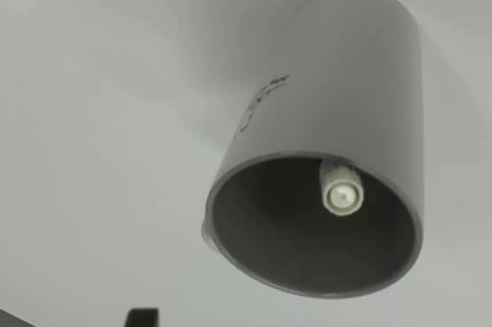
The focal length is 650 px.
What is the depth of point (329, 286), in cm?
28.0
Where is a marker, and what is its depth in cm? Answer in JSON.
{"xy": [342, 193], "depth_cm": 21.4}
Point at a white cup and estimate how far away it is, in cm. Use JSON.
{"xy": [353, 94], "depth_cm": 24.2}
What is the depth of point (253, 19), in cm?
33.0
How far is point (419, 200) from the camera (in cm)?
23.4
